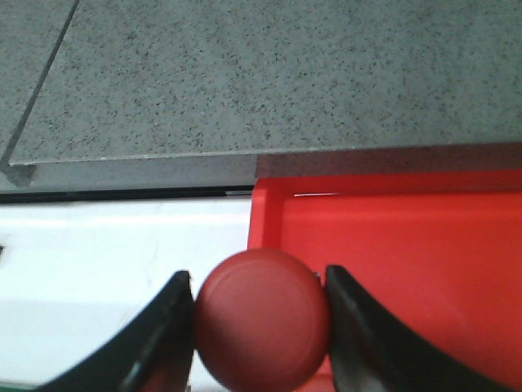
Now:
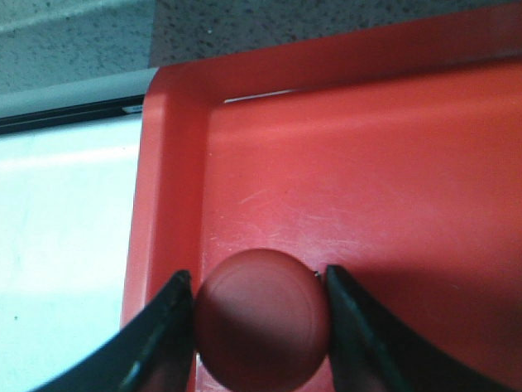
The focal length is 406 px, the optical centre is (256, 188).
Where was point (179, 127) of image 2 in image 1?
[270, 207]
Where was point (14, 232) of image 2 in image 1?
[147, 263]
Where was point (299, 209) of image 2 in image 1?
[338, 261]
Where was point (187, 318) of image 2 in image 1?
on the gripper
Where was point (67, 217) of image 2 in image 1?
[186, 255]
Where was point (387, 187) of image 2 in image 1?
[388, 253]
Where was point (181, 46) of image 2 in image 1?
[290, 170]
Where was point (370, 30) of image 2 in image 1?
[385, 173]
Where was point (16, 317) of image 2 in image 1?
hidden
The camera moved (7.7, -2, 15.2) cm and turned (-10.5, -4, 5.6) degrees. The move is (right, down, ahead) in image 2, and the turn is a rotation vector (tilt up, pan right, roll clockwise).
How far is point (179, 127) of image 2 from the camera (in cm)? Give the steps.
Same point in image 1: (270, 207)
Lens distortion: small
Without the rotation = (270, 207) rotated by (10.5, 4, -5.6) degrees = (297, 129)
Parallax in x = 297 - 179 = 118 px
Pixels from centre = 297 - 256 = 41 px
Depth = (focal length * move right - pixels from centre * move ahead) / parallax = (406 * 7.7 - 41 * 15.2) / 118 = (3126.2 - 623.2) / 118 = 2503 / 118 = 21.2 cm
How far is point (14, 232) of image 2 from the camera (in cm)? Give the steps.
Same point in image 1: (147, 263)
Lens distortion: small
Without the rotation = (147, 263) rotated by (10.5, 4, -5.6) degrees = (183, 196)
Parallax in x = 183 - 14 = 169 px
Pixels from centre = 183 - 256 = -73 px
Depth = (focal length * move right - pixels from centre * move ahead) / parallax = (406 * 7.7 - (-73) * 15.2) / 169 = (3126.2 - (-1109.6)) / 169 = 4235.8 / 169 = 25.1 cm
